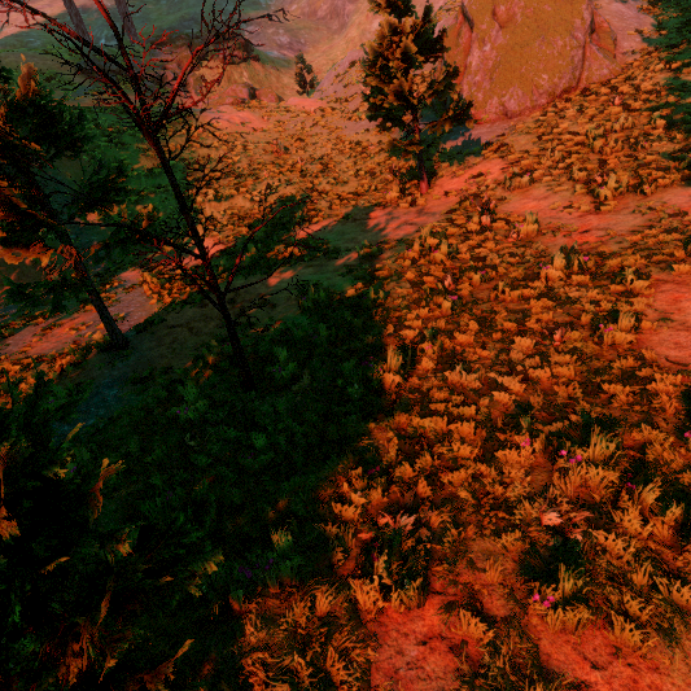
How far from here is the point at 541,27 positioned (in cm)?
1355

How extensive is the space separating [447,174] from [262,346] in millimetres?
10043

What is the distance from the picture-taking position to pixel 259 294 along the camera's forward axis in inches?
374

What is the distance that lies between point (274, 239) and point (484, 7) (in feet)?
37.0

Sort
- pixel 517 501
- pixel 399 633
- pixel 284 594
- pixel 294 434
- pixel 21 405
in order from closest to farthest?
pixel 399 633 → pixel 284 594 → pixel 517 501 → pixel 294 434 → pixel 21 405

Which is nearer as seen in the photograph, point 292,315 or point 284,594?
point 284,594

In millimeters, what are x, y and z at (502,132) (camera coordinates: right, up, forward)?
(5354, 7275, 13896)

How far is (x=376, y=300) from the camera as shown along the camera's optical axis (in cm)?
778

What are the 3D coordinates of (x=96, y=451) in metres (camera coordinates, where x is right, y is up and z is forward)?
(-3.20, -1.36, 5.38)

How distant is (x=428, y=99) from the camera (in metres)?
12.1

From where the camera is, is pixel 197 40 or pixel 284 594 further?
pixel 197 40

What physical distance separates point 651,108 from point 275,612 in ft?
48.8

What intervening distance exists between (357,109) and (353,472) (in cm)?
1999

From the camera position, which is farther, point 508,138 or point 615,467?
point 508,138

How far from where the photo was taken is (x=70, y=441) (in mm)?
5988

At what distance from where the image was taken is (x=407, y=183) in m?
14.3

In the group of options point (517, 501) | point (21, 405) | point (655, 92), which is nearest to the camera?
point (517, 501)

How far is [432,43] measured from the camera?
37.7 feet

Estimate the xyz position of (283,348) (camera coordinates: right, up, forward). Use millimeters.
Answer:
(-965, -29, 6436)

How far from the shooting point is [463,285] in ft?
25.5

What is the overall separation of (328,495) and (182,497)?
67.2 inches

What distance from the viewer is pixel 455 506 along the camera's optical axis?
4.29m

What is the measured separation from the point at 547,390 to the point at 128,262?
14.9 m
